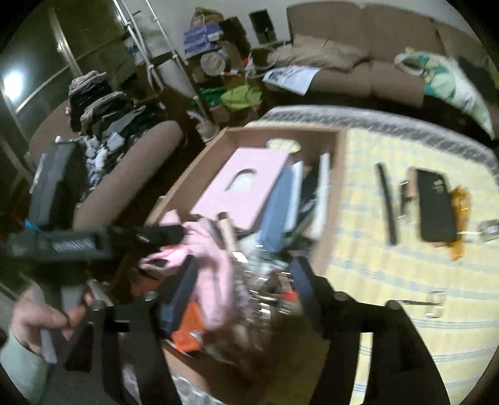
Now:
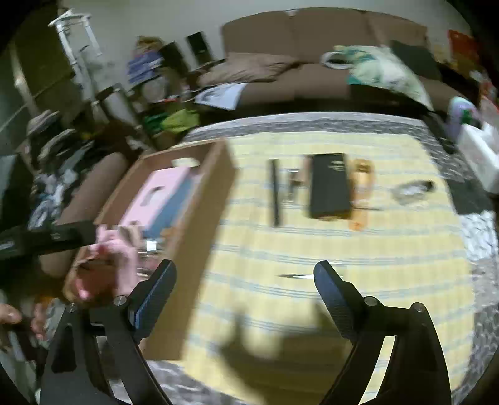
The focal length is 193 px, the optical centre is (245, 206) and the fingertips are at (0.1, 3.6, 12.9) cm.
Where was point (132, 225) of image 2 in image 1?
[222, 218]
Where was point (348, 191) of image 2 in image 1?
[455, 219]
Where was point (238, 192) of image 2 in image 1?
[347, 196]
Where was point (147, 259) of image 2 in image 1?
[249, 272]
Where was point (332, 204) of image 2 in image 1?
[442, 231]
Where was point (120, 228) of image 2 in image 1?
[208, 221]
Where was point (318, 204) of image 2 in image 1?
[427, 228]
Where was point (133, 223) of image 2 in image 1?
[222, 216]
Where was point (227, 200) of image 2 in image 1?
[340, 204]
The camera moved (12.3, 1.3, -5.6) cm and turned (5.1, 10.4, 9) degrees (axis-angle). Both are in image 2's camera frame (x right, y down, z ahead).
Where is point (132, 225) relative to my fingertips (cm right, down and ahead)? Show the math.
Match in image 1: (222, 218)
Lens distortion: too large to triangulate
Depth by eye ~ 28.1 cm
Right of the camera ~ -18.9 cm
Down from the camera ~ 3.2 cm
Offset = (right, down, depth) - fingertips = (-18.9, 3.2, 28.1) - (0.1, 3.6, 12.9) = (-19.0, -0.4, 15.2) cm
Would the fingertips close on that exact spot? no
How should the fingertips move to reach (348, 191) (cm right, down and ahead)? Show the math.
Match in image 1: (455, 219)
Lens distortion: too large to triangulate
Depth by eye ~ 27.4 cm
Right of the camera ~ 16.4 cm
Down from the camera ~ -2.4 cm
Offset = (right, down, depth) - fingertips = (16.4, -2.4, 27.4) - (0.1, 3.6, 12.9) = (16.3, -6.0, 14.5) cm
Would the fingertips close on that exact spot? no
